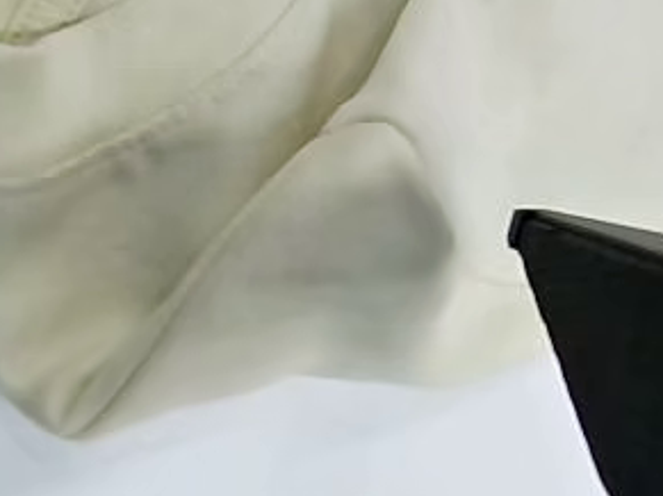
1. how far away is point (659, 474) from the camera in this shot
In camera coordinates, point (659, 474) has a depth of 8.1 cm.
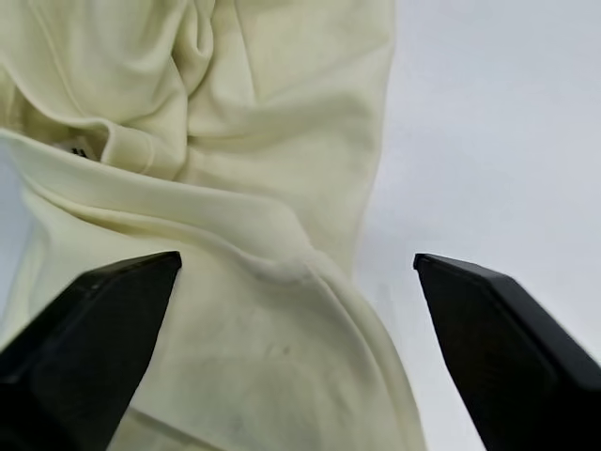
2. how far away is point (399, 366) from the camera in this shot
In camera coordinates, point (399, 366) has a depth of 9.2 cm.
